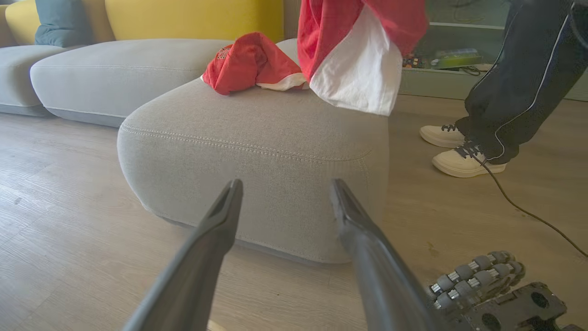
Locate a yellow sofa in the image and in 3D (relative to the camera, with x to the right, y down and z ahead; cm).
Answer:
(183, 18), at (-60.6, -78.4, 123.4)

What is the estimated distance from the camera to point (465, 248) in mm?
601

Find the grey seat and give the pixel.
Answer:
[257, 151]

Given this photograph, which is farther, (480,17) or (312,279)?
(480,17)

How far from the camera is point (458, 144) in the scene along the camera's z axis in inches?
36.81

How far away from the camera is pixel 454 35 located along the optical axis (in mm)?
1354

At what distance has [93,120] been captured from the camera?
1.089 meters

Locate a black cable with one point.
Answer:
(528, 211)

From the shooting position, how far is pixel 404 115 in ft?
4.165

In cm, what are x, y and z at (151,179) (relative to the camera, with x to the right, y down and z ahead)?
(-29.7, 4.4, 47.3)

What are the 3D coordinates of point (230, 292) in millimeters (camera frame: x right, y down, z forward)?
(-141, 305, 508)

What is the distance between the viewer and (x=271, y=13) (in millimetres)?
1213

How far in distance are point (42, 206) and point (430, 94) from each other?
1992 millimetres

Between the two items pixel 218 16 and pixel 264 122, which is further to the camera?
pixel 218 16

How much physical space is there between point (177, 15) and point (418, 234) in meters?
1.551

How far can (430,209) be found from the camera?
0.714 metres

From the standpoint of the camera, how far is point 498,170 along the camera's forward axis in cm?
83.0

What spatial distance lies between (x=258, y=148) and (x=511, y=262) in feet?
1.499

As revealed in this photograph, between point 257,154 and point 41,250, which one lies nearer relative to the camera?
point 257,154

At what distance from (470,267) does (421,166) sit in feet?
1.981
